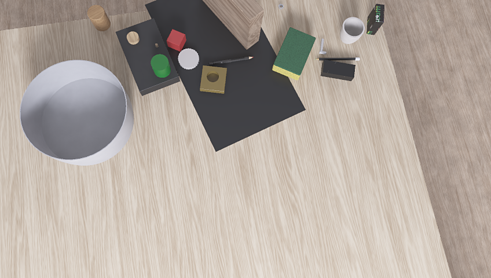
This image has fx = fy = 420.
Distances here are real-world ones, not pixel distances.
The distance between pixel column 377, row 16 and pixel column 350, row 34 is 8.7 centimeters.
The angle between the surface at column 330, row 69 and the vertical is 90°.
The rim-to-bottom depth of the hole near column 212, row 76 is 1.5 centimeters.
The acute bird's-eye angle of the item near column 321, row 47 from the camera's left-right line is 81°.
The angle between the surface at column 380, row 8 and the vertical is 90°.
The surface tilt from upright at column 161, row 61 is 90°.
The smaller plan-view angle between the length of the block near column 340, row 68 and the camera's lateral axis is 9°.
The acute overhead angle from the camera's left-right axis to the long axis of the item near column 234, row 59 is 11°.
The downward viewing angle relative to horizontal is 77°.
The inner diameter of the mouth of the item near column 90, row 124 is 23.4 centimeters.
